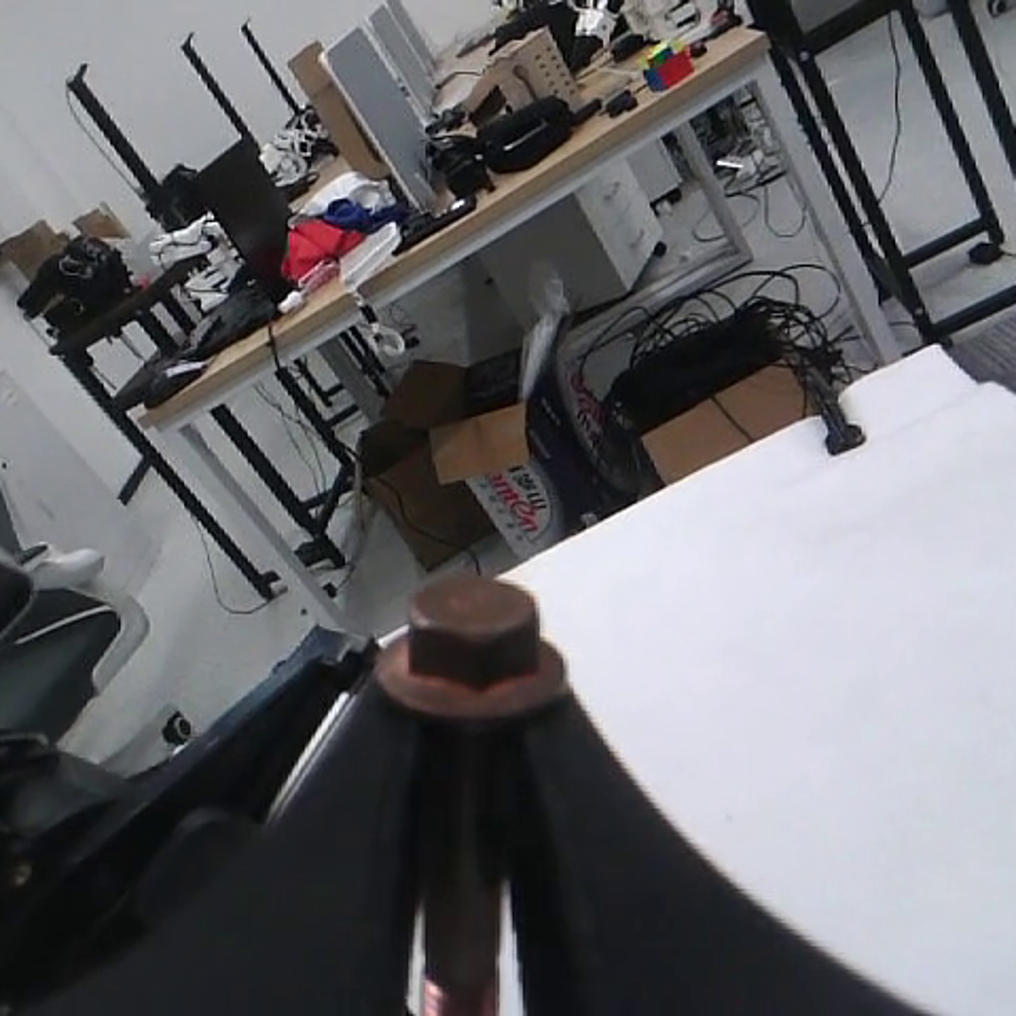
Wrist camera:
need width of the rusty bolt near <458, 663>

I'd say 1.8 centimetres.

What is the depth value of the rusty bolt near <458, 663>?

Close to 10.5 centimetres.

